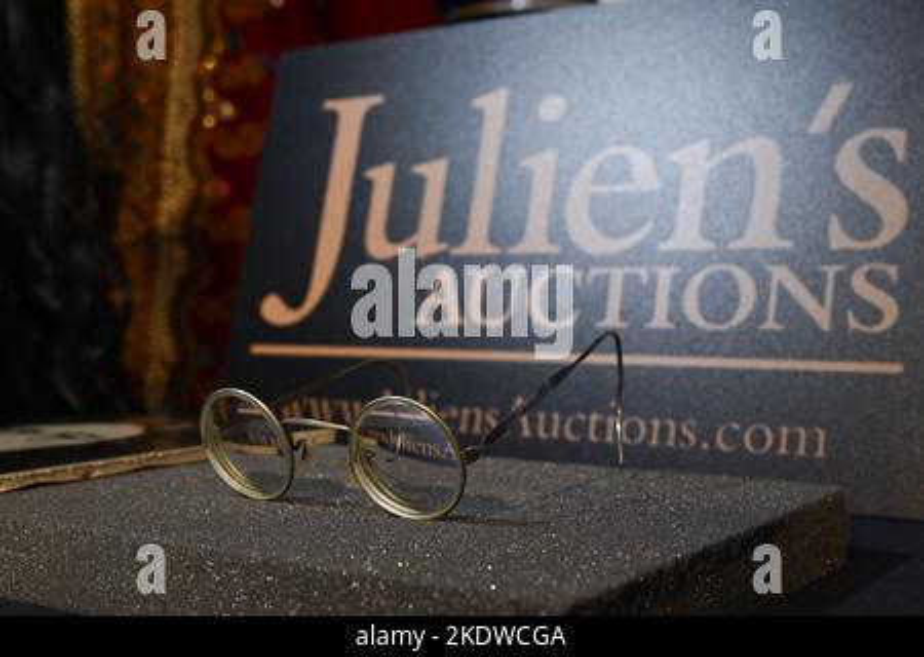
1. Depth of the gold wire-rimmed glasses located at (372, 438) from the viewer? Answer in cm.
58.6 centimeters.
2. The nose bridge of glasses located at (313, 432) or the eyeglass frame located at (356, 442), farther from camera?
The nose bridge of glasses.
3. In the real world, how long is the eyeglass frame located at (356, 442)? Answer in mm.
151 millimeters.
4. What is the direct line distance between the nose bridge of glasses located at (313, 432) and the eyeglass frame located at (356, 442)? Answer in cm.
14.4 centimeters.
